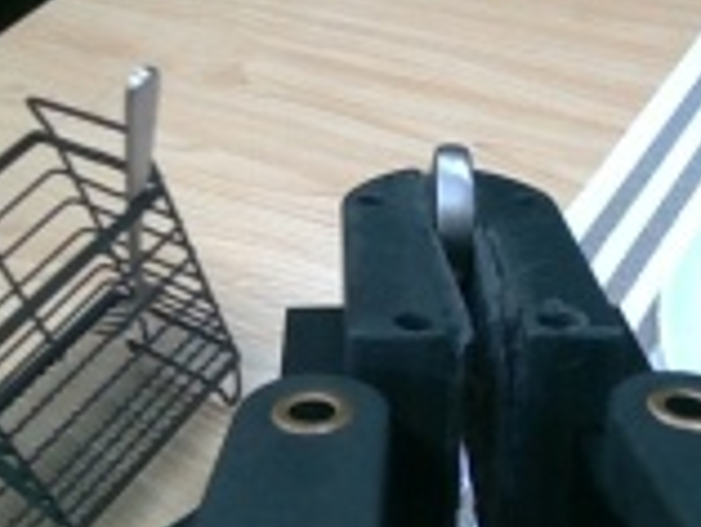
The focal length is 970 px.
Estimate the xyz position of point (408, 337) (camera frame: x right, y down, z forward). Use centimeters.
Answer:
(0.5, 0.6, 7.6)

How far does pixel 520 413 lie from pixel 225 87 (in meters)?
0.555

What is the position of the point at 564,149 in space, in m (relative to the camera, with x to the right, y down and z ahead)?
(0.111, -0.059, 0.499)

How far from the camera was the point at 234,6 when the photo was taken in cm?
68.5

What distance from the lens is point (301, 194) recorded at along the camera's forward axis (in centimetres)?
52.1

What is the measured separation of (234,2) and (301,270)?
289 mm

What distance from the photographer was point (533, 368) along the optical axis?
77mm

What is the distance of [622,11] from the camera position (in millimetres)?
577

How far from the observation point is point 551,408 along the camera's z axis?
78 millimetres

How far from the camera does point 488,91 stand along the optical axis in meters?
0.549

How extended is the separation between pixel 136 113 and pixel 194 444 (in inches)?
6.96

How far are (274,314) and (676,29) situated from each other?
0.291 m

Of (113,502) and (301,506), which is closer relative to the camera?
(301,506)

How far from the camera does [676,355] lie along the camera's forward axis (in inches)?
14.79

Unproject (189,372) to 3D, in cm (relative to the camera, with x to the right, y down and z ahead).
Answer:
(-7.1, 4.8, 43.5)

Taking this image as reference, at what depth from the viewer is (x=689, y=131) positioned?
1.599ft

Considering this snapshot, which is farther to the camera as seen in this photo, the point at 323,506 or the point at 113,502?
the point at 113,502

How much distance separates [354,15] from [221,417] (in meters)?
0.320

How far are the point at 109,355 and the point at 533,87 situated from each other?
0.894 ft

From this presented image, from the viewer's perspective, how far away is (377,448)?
0.218ft
